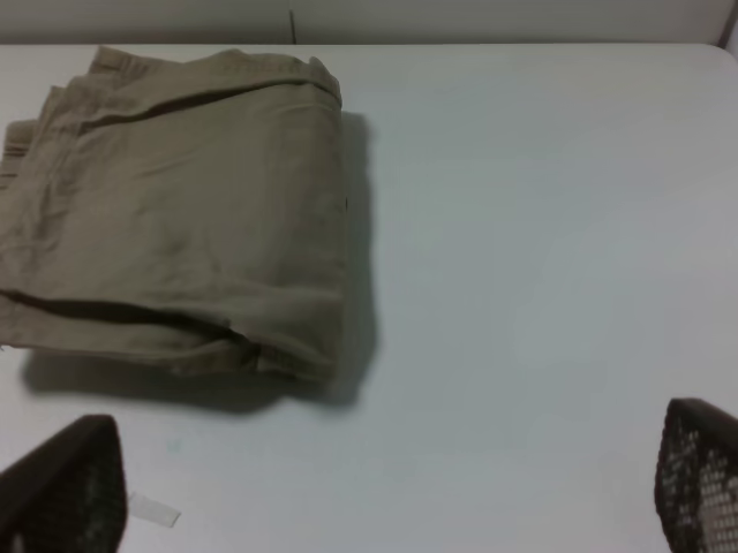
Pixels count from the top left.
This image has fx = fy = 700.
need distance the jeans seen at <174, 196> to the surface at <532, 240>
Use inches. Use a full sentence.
Measured in 3D, the distance from the jeans seen at <174, 196> to the surface at <532, 240> is 9.9 inches.

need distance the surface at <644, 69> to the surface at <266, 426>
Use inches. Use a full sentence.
Measured in 3D, the distance from the surface at <644, 69> to the surface at <266, 426> is 18.4 inches.

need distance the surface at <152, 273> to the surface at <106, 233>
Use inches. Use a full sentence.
Measured in 3D, the distance from the surface at <152, 273> to the surface at <106, 233> is 2.4 inches.

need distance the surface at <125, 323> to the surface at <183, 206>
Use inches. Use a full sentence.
Measured in 3D, the distance from the surface at <125, 323> to the surface at <183, 206> is 3.9 inches.

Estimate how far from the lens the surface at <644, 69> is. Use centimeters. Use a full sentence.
The surface at <644, 69> is at a depth of 63.7 centimeters.

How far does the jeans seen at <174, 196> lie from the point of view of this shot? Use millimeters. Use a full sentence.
From the viewpoint of this photo, the jeans seen at <174, 196> is 479 millimeters away.

